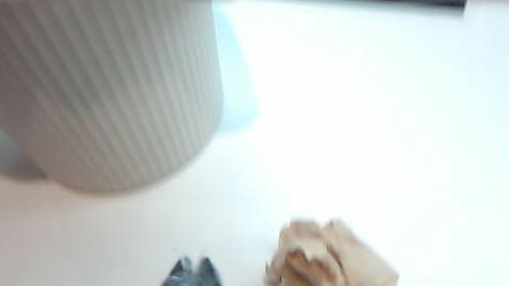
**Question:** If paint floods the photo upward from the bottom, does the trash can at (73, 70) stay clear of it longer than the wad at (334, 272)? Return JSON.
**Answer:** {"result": "yes"}

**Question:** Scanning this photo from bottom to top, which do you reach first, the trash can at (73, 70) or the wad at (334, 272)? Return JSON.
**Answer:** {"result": "the wad"}

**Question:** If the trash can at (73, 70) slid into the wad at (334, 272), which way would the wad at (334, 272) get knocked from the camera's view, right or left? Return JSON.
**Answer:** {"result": "right"}

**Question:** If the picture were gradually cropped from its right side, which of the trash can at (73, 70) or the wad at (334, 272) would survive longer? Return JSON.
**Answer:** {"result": "the trash can"}

